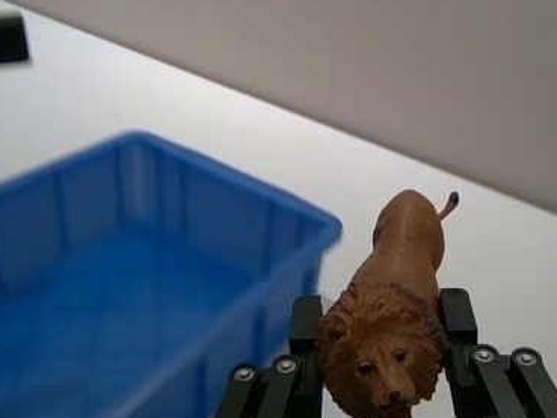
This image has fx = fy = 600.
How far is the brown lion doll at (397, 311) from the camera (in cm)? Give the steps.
Real size ≈ 2.8 cm
Edge pixels: (332, 307), (438, 315)
Size in the image = √((438 − 332)² + (315 − 307)²) = 106 px
Depth = focal length × real size ÷ size in the image = 600 × 2.8 ÷ 106 = 15.8 cm
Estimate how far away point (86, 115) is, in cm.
56.8
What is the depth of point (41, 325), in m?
0.341
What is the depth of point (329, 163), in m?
0.566
